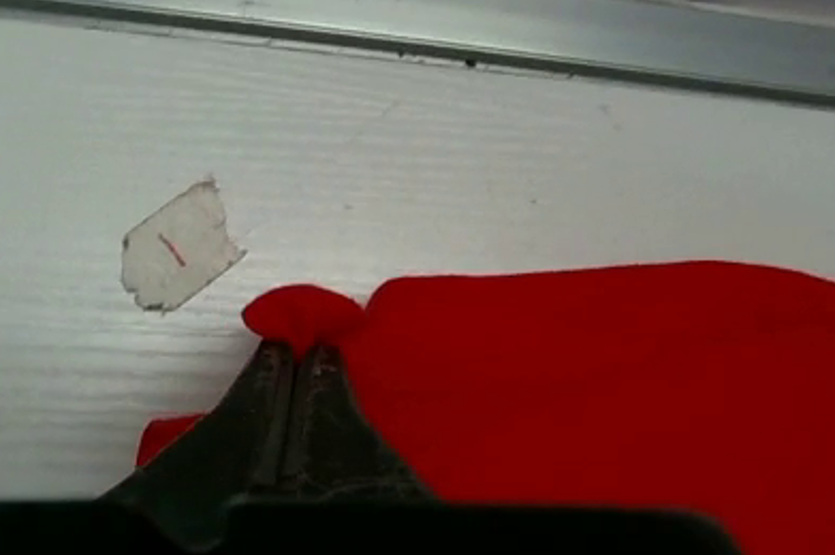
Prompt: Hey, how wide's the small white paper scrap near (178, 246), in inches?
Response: 1.1 inches

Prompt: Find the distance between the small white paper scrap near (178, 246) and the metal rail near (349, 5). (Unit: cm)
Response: 7.5 centimeters

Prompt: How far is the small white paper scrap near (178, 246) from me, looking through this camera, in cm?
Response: 19.1 centimeters

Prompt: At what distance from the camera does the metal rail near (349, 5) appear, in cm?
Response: 20.9 centimeters

